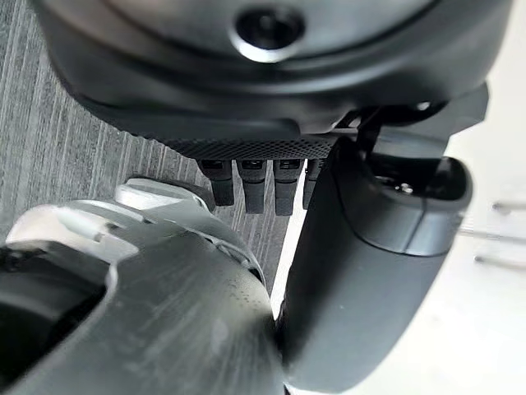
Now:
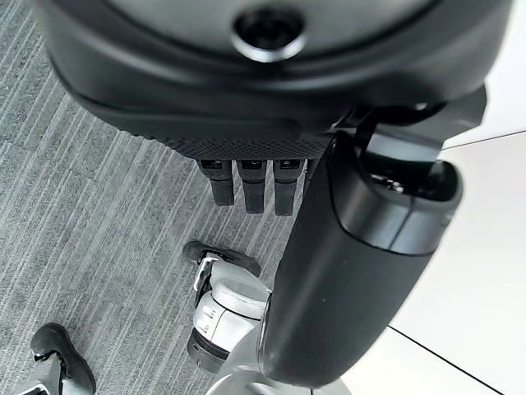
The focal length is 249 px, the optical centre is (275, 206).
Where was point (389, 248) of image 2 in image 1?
on the gripper
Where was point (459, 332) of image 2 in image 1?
hidden
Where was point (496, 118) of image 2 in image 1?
out of view
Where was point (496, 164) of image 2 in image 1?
hidden
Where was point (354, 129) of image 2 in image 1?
on the gripper
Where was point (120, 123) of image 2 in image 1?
on the gripper
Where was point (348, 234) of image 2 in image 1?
on the gripper
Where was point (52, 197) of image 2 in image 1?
out of view
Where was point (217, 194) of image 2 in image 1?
on the gripper
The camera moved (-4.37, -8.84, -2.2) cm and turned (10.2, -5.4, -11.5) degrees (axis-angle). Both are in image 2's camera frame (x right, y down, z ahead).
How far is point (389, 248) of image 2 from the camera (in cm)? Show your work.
Match in image 1: it moves with the camera, so can't triangulate
Depth ≈ 6.2 cm
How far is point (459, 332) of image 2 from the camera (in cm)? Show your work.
Match in image 1: hidden, so can't triangulate
Depth ≈ 37.5 cm
